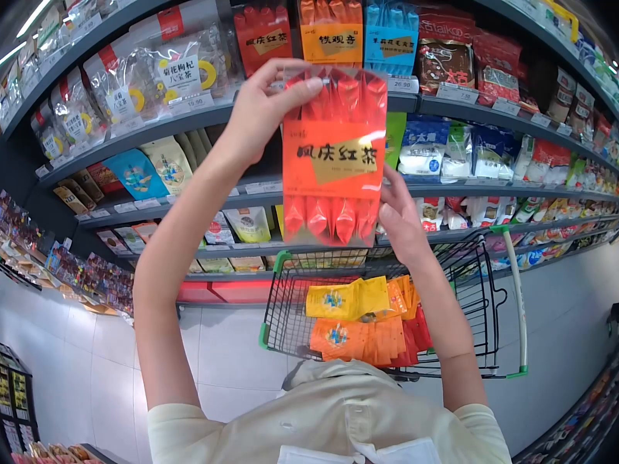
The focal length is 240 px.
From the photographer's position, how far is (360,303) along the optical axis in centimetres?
90.0

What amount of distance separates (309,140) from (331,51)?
0.24 metres

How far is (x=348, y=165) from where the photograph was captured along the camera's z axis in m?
0.23

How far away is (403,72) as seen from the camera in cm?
35.4

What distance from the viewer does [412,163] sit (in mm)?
564

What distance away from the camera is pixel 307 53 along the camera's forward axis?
320mm

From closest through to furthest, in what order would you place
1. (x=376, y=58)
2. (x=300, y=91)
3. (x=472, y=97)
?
(x=300, y=91) → (x=376, y=58) → (x=472, y=97)

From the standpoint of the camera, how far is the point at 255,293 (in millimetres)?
1139

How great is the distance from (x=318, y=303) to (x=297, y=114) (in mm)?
844

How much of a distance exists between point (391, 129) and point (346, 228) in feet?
1.23

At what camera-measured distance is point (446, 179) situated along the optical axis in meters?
0.60

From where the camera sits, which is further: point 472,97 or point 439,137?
point 439,137

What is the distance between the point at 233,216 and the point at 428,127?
0.65 m

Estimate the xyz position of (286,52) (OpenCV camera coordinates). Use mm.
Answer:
(-42, -353, 367)

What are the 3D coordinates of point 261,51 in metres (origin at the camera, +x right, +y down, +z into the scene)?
(-0.089, -0.349, 0.354)

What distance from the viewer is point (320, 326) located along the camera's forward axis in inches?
35.36

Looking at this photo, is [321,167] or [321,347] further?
[321,347]

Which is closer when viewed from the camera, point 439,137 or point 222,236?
point 439,137

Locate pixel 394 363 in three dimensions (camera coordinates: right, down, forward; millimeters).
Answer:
(321, 490, 753)

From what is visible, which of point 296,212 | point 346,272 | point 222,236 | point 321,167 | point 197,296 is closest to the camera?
point 321,167

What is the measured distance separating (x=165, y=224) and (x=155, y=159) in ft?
1.36

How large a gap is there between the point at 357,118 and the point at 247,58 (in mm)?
318

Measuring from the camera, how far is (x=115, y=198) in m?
0.66
